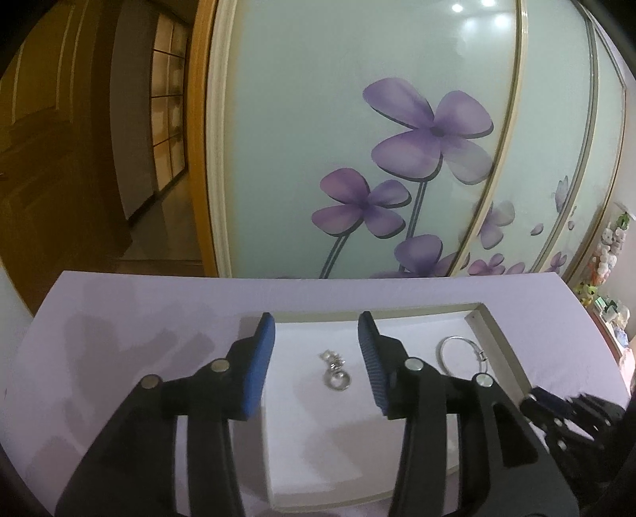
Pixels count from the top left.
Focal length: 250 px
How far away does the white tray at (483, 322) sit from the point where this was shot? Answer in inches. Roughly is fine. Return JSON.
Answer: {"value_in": 11}
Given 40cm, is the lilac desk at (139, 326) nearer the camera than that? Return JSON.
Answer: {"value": true}
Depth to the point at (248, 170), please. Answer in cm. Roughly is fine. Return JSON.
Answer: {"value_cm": 54}
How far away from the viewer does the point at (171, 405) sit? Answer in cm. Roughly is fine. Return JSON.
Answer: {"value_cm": 6}
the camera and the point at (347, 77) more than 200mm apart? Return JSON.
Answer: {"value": true}
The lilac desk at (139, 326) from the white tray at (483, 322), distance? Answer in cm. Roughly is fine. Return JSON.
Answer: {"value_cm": 44}
